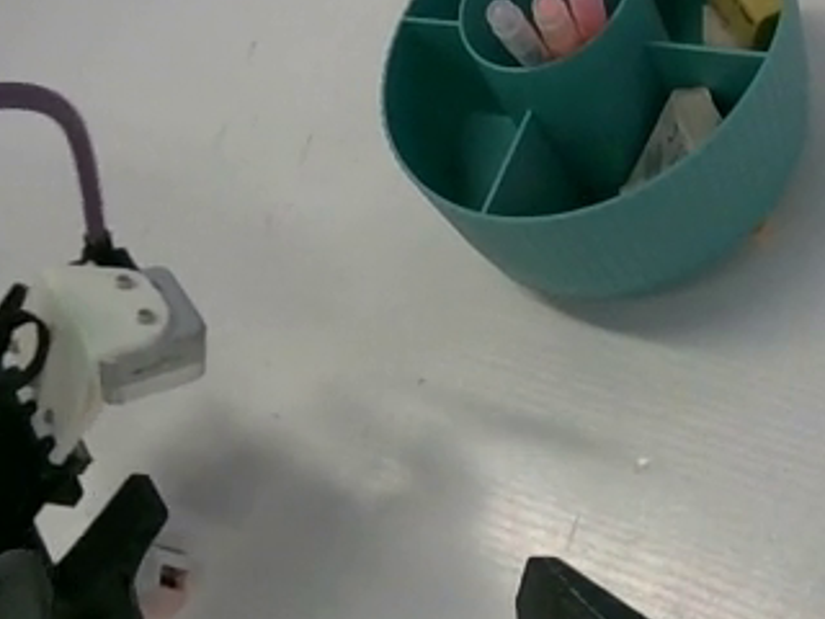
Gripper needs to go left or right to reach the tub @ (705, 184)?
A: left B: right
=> B
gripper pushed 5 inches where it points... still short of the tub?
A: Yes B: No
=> A
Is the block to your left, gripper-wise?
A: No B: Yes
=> B
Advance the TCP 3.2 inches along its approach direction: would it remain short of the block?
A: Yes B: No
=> A
